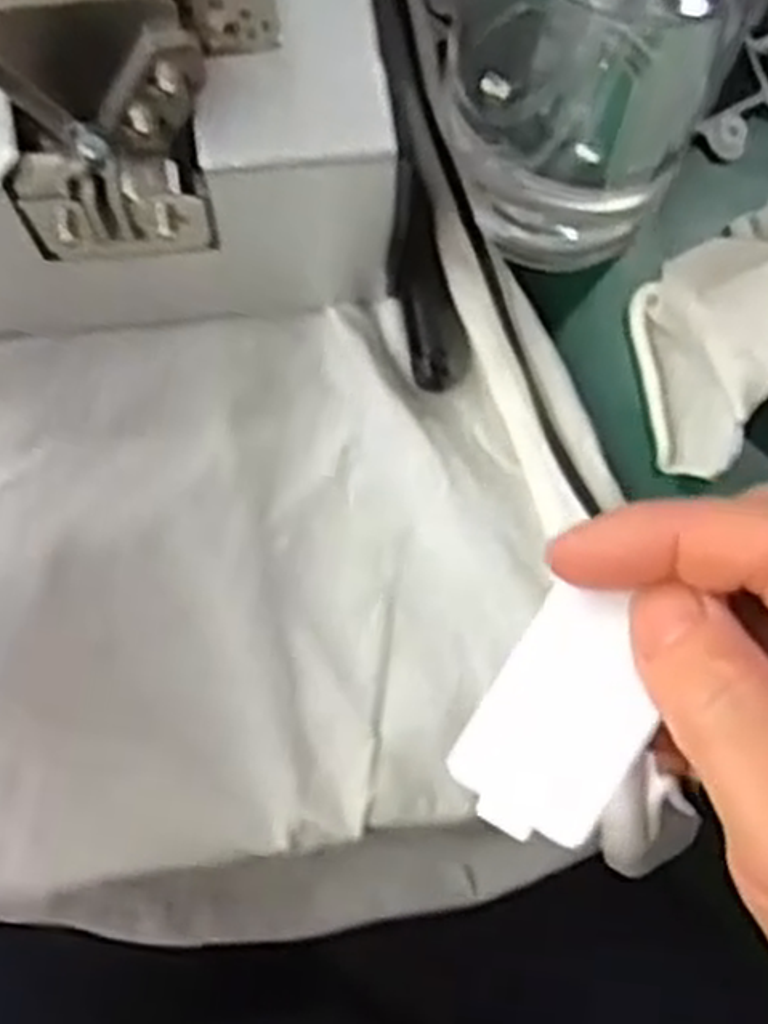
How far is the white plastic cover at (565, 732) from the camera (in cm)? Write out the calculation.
Opposite edges: (626, 596), (487, 824)
Physical size: about 5.4 cm
Size in the image = sqrt((626 - 487)^2 + (824 - 596)^2) = 267 px
Focal length: about 1260 px
Distance = focal length * physical size / size in the image = 1260 * 5.4 / 267 = 25.5 cm
